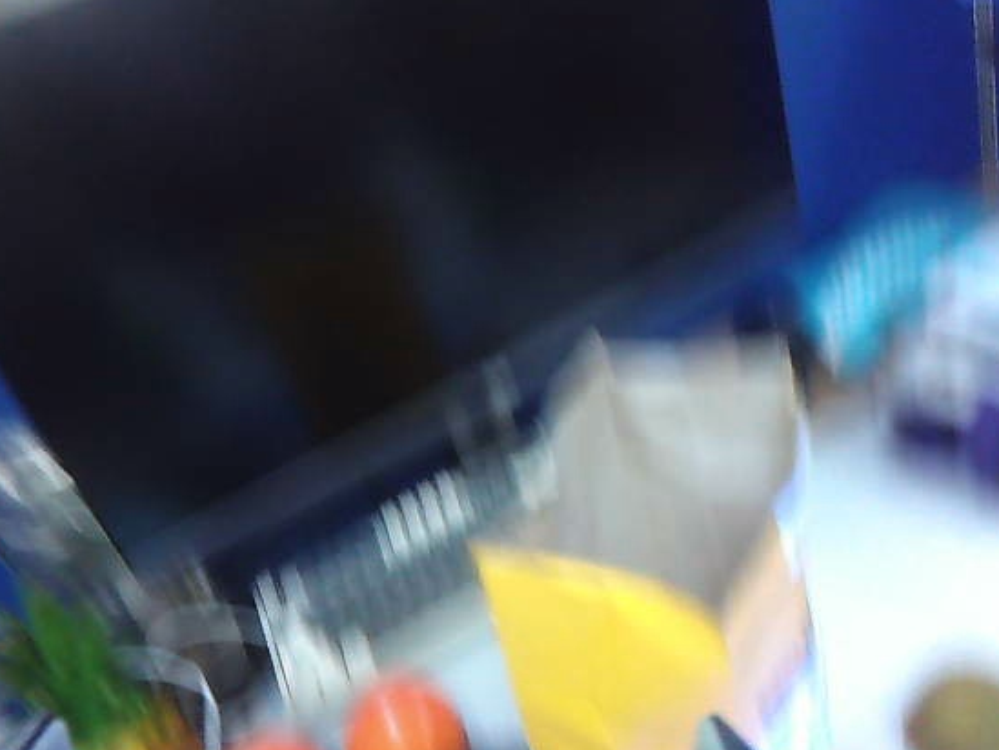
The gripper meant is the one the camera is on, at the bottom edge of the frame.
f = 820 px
**Question:** Relative to my fingertips, how far to the side is the bag near x=625, y=683?
A) left: 70 millimeters
B) right: 70 millimeters
**Answer:** B

**Question:** How far ahead of the fingertips is the bag near x=625, y=683, measured along the gripper's pointing direction?
A) 336 millimeters
B) 153 millimeters
**Answer:** B

